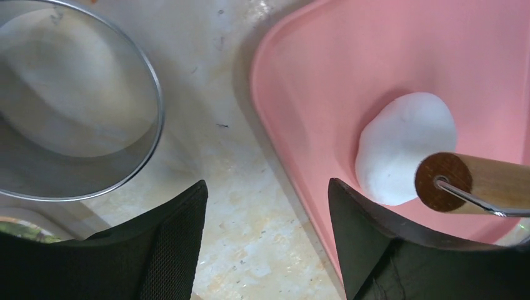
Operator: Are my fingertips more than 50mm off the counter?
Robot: No
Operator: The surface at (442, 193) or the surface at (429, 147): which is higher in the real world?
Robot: surface at (442, 193)
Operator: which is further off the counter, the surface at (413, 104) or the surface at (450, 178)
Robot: surface at (450, 178)
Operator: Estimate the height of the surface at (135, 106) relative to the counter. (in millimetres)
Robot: 0
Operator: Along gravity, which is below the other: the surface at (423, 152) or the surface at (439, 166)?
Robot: surface at (423, 152)
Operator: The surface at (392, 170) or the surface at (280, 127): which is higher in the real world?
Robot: surface at (392, 170)
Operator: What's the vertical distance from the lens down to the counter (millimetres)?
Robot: 141
